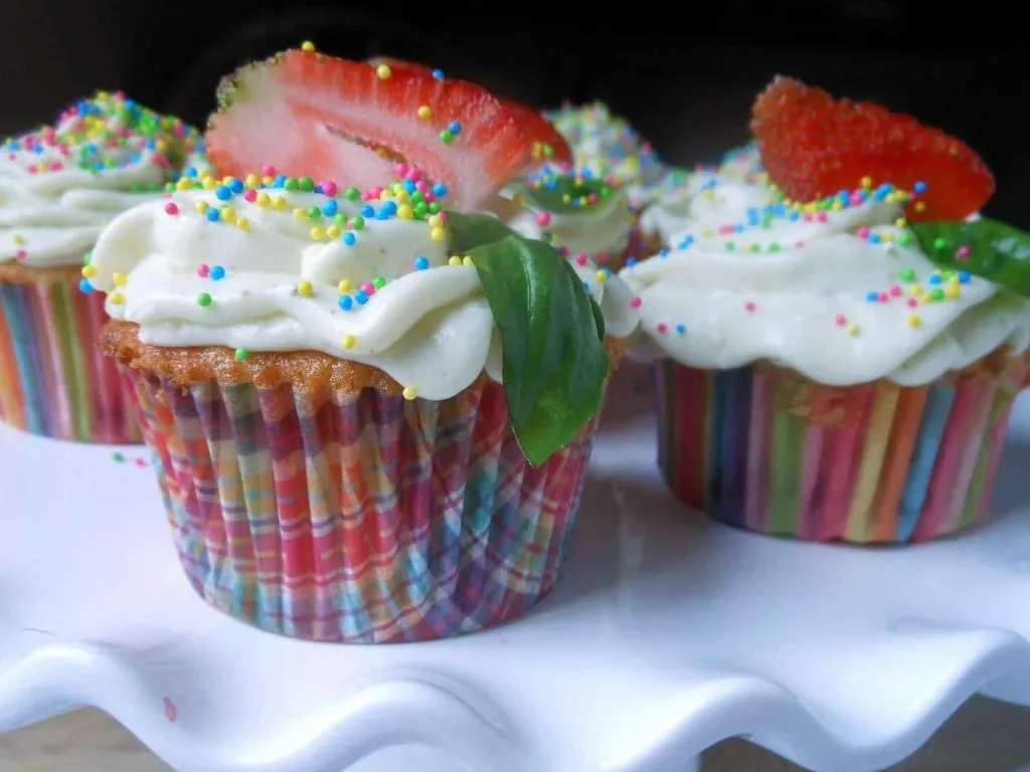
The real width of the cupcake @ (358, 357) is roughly 2.7 inches.
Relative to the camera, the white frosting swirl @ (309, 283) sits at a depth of 7.9 inches.
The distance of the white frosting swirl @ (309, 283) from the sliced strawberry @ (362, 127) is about 1.4 inches.
